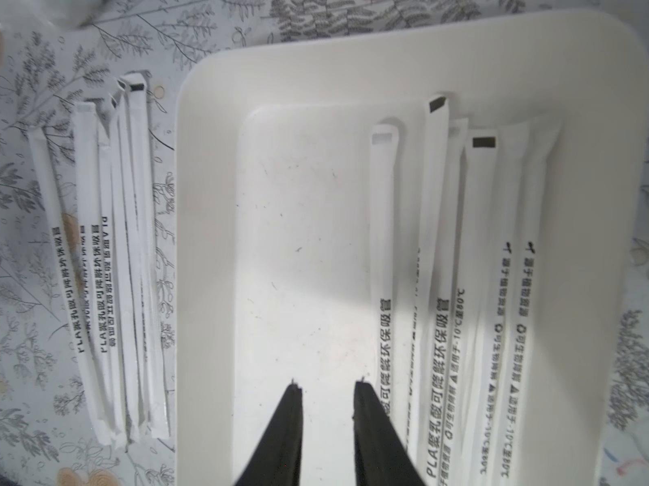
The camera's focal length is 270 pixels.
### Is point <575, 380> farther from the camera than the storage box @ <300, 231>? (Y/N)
N.

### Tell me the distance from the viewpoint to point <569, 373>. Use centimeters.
About 11.1 cm.

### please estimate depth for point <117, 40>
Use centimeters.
About 19.2 cm.

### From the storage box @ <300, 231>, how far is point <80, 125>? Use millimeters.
About 183 mm.

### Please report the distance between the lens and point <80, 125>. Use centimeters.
About 20.0 cm.

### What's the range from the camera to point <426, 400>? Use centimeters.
About 14.4 cm.

